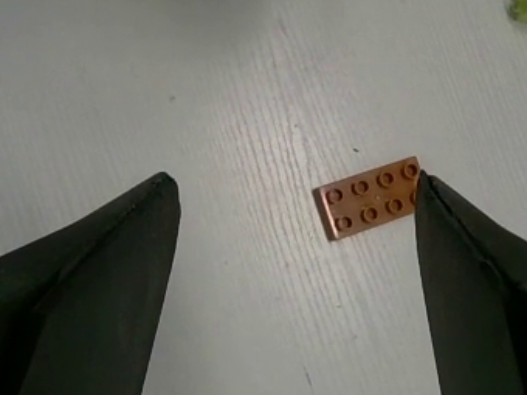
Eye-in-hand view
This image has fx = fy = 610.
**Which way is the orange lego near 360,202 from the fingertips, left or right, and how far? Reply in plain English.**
2.8 cm to the right to line up with the orange lego near 360,202.

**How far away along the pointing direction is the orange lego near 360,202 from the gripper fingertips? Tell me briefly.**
10.3 cm along the approach axis.

